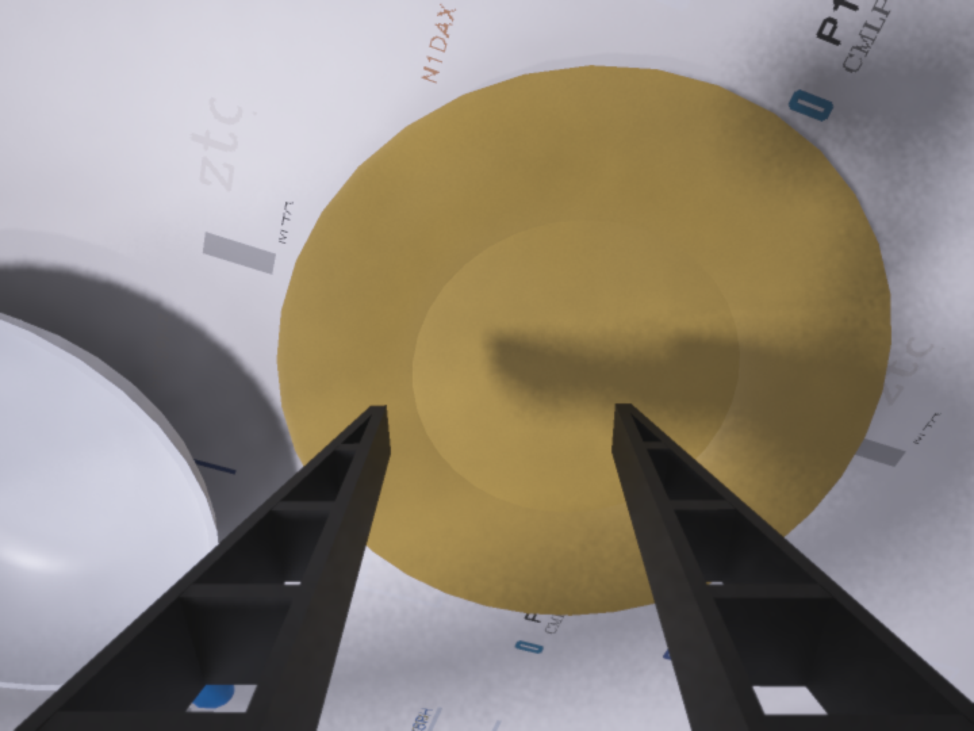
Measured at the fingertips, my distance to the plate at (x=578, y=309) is 6.8 cm.
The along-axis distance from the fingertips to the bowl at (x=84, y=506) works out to 6.3 cm.
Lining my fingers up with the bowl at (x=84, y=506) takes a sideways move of 16.1 cm left.
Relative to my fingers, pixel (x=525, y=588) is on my right.
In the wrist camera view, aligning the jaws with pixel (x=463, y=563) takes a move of 1.3 cm left and 9.3 cm down.
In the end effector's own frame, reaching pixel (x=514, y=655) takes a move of 0.8 cm right, 16.0 cm down and 7.0 cm forward.
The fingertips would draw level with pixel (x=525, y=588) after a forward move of 5.5 cm.
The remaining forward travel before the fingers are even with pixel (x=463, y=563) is 5.6 cm.
